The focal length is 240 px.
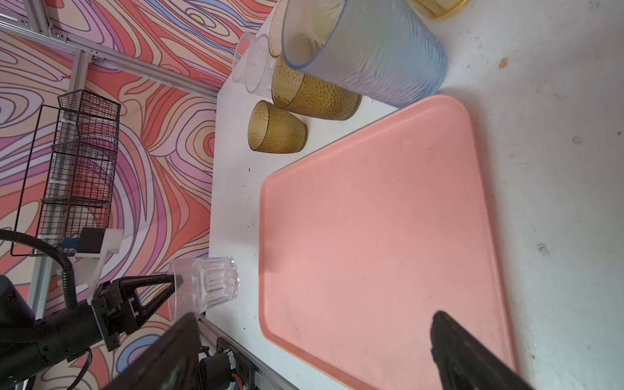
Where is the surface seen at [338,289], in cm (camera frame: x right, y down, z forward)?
(3.4, 11.3, 31.8)

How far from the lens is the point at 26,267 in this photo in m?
0.589

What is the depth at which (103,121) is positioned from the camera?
0.666 m

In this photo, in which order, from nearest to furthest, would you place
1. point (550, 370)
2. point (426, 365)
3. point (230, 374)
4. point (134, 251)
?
point (550, 370), point (426, 365), point (230, 374), point (134, 251)

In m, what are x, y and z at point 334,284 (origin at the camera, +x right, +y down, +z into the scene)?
(0.029, 0.109, 0.325)

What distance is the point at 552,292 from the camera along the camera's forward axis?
164mm

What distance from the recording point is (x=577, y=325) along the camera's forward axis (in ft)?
0.506

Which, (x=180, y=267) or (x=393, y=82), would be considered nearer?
(x=393, y=82)

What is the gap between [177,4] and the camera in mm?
604

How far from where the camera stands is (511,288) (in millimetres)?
181

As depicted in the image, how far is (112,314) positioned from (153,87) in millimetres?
741

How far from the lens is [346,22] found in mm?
146

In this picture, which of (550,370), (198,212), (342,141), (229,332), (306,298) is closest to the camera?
(550,370)

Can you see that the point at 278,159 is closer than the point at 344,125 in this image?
No

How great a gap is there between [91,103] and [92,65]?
0.575 ft

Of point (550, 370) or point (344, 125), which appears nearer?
point (550, 370)

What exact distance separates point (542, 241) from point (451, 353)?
14.1 centimetres

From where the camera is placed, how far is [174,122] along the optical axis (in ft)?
2.735

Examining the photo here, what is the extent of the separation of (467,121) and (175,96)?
36.33 inches

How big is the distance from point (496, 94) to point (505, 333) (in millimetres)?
171

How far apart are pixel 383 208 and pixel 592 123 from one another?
0.166 m

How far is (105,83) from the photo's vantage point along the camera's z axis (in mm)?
735

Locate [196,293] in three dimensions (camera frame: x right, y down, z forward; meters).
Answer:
(-0.163, 0.130, 0.350)
